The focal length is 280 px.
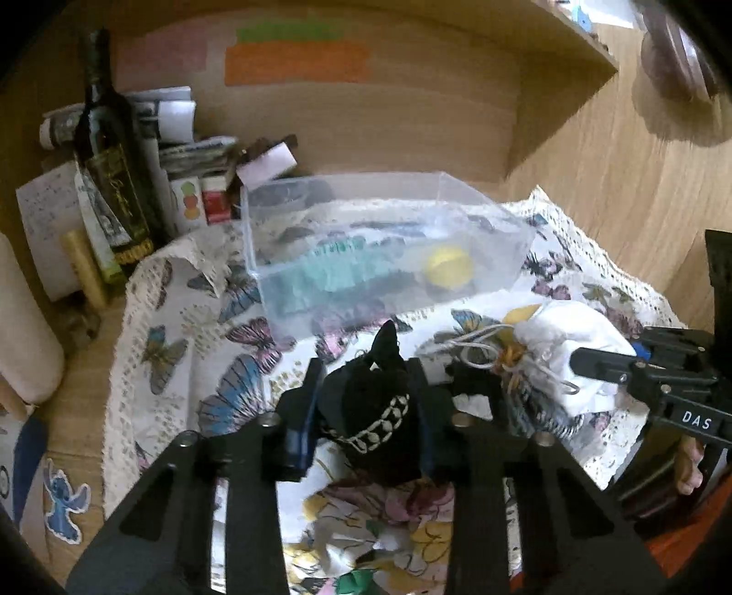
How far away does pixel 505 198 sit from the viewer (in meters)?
0.522

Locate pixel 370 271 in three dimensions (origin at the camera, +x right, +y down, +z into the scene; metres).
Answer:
(0.003, -0.016, 0.192)

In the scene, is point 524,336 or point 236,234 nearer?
point 524,336

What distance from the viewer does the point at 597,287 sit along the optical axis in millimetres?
299

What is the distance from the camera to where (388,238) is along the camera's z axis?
33.9 cm

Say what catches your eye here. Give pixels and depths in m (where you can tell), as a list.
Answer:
- butterfly cloth (192, 328): 0.199 m
- dark bottle (109, 152)
- clear plastic box (366, 243)
- yellow ball (451, 267): 0.224 m

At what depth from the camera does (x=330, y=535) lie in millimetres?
86

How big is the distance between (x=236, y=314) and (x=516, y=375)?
21.8cm

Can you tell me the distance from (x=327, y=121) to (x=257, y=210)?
0.619ft

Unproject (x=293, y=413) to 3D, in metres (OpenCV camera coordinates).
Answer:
(-0.023, 0.038, 0.083)

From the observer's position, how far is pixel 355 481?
112 mm

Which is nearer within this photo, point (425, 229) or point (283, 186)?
point (283, 186)

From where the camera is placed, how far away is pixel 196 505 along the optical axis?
0.043 meters

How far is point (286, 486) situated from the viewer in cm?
12.1

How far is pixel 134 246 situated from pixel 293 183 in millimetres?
178

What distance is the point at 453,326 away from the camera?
23.3 cm

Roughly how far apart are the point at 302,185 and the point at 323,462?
0.263 meters

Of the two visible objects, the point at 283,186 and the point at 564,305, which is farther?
the point at 283,186
